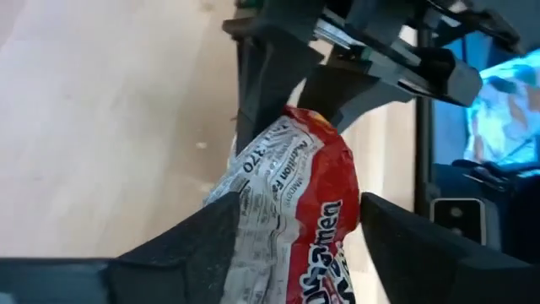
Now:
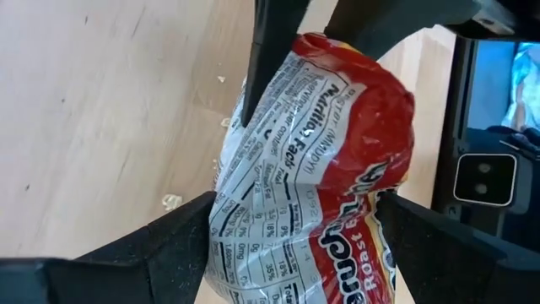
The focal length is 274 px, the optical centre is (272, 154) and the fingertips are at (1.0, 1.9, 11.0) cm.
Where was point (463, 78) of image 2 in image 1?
[426, 118]
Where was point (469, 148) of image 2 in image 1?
[440, 192]
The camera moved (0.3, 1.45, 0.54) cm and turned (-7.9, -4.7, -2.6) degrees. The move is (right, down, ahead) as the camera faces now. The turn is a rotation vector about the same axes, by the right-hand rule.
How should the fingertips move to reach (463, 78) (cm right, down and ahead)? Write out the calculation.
In image 1: (426, 118)
Lens distortion: small
With the camera's turn undone = (426, 118) rotated by (7.9, 4.7, 2.6) degrees = (464, 84)
Shift in y = 84 - 78 = 6 px, too small to triangulate
Depth ≈ 27.0 cm
Right of the camera ≈ 19.1 cm
Down from the camera ≈ -7.7 cm
Offset = (right, down, depth) - fingertips = (19.1, -7.7, 27.0) - (1.0, 1.9, 11.0) = (18.1, -9.6, 16.0) cm
If I closed now, would that point be between the fingertips? no
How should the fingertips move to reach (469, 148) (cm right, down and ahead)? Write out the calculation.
In image 1: (440, 192)
Lens distortion: small, but the shift is too small to rely on once the turn is undone
Depth ≈ 25.5 cm
Right of the camera ≈ 18.6 cm
Down from the camera ≈ -0.6 cm
Offset = (right, down, depth) - fingertips = (18.6, -0.6, 25.5) - (1.0, 1.9, 11.0) = (17.6, -2.5, 14.5) cm
If I closed now, would that point be between the fingertips? no
